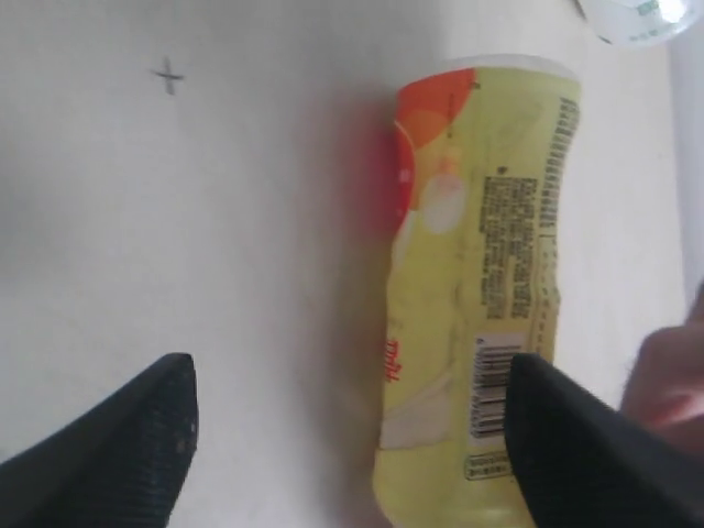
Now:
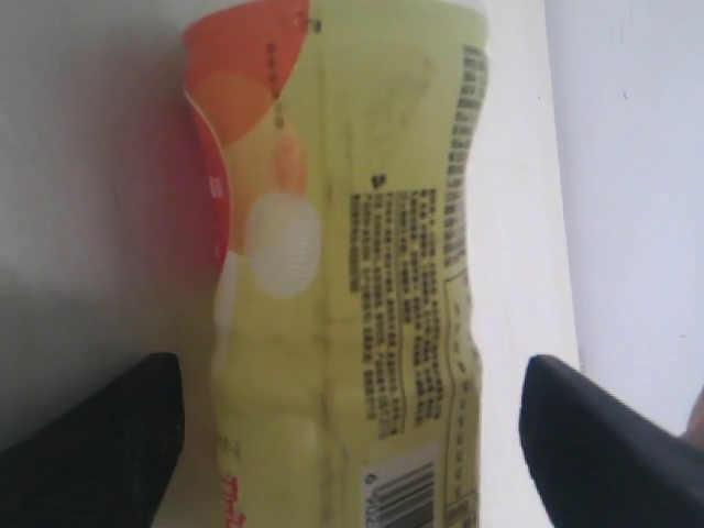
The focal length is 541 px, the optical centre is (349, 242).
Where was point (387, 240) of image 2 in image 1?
[504, 205]
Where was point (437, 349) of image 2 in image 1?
[529, 275]
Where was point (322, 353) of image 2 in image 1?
[459, 265]
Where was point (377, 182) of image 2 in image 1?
[502, 170]
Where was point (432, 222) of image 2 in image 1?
[533, 198]
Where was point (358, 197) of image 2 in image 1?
[489, 178]
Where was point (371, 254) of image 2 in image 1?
[493, 212]
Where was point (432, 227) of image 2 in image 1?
[533, 201]
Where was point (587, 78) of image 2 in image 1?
out of view
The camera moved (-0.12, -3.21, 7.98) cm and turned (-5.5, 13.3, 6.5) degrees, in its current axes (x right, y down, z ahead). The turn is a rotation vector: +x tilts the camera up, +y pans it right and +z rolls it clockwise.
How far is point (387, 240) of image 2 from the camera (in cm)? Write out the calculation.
In image 1: (504, 205)
Lens distortion: small
Corrected for the turn = (504, 205) rotated by (5.5, -13.3, -6.5) degrees = (368, 145)
Shift in y = 145 - 240 = -95 px
Pixels from centre = 145 - 242 = -97 px
Depth = (focal length * move down - pixels from centre * move ahead) / shift = (541 * (-3.21) - (-97) * 7.98) / (-95) = (-1736.61 - (-774.06)) / (-95) = -962.55 / (-95) = 10.1 cm
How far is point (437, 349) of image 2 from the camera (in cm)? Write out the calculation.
In image 1: (529, 275)
Lens distortion: small
Corrected for the turn = (529, 275) rotated by (5.5, -13.3, -6.5) degrees = (397, 210)
Shift in y = 210 - 349 = -139 px
Pixels from centre = 210 - 242 = -32 px
Depth = (focal length * move down - pixels from centre * move ahead) / shift = (541 * (-3.21) - (-32) * 7.98) / (-139) = (-1736.61 - (-255.36)) / (-139) = -1481.25 / (-139) = 10.7 cm
